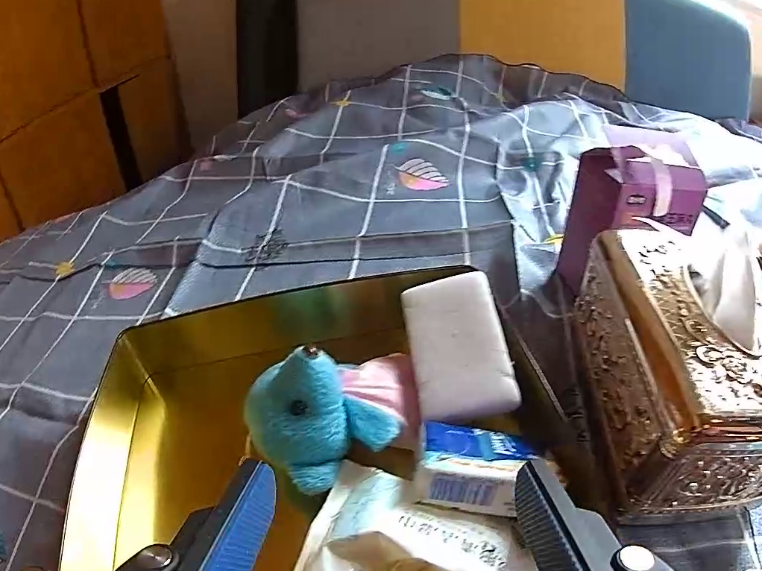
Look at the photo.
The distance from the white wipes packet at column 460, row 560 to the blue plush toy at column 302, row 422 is 11.2cm.
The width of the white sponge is 5.7cm.
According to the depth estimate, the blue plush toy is 24.5cm from the camera.
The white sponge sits 28.4cm from the camera.
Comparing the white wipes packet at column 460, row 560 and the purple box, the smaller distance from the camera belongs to the white wipes packet.
